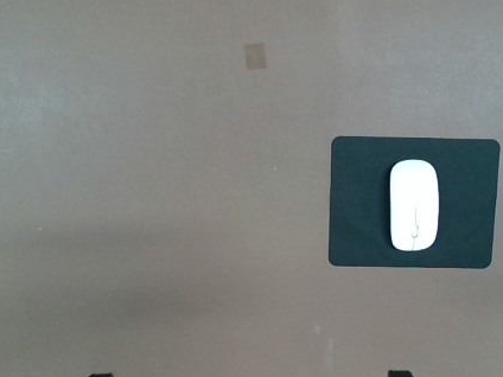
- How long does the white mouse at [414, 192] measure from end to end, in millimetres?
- Maybe 113 millimetres.
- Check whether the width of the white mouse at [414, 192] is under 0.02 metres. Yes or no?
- No.
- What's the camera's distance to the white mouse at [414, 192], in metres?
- I'd estimate 0.558 metres.
